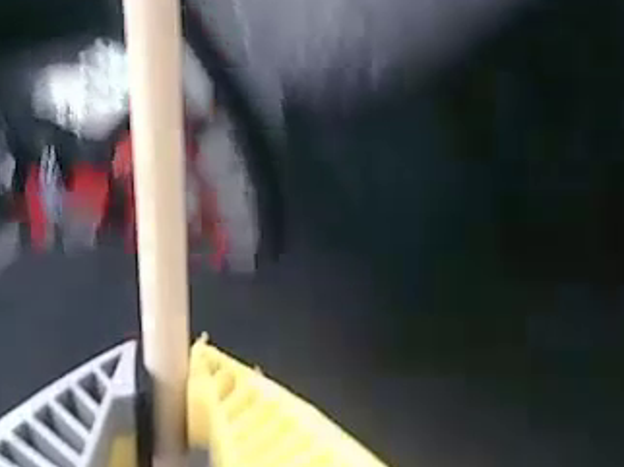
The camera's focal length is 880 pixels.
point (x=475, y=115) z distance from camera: 59.5 cm.
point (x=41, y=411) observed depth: 10.8 cm.
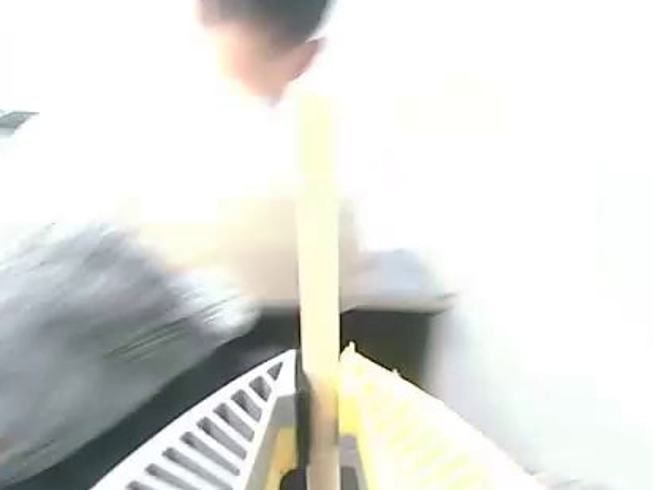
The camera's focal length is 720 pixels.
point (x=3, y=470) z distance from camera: 41.9 cm.
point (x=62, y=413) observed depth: 41.9 cm.
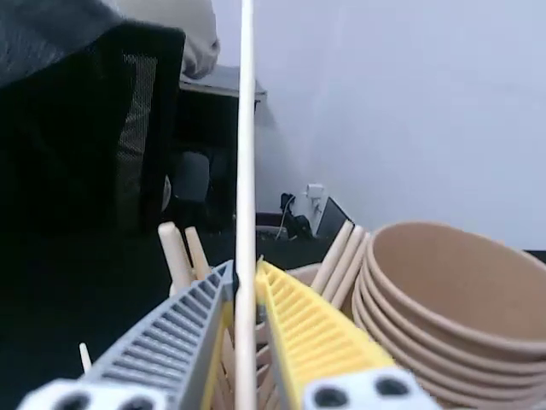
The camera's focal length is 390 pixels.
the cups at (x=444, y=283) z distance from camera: 18.5 cm.
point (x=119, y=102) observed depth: 47.5 cm.
